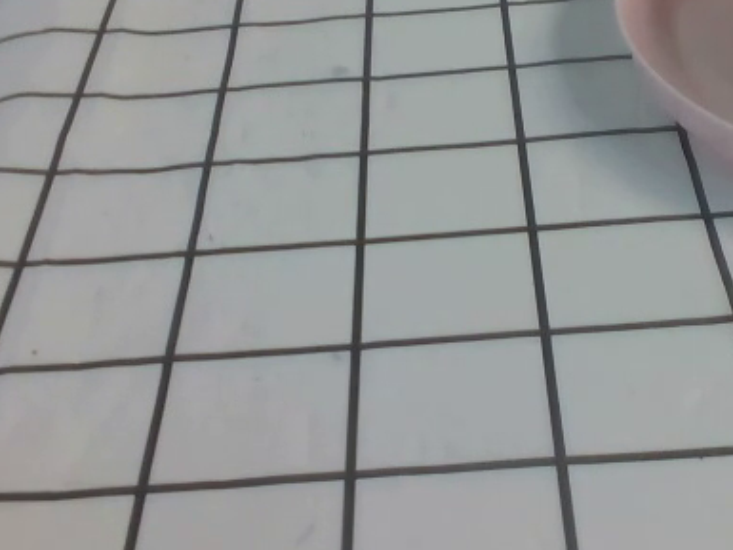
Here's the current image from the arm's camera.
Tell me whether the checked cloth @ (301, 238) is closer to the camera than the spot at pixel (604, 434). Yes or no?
no
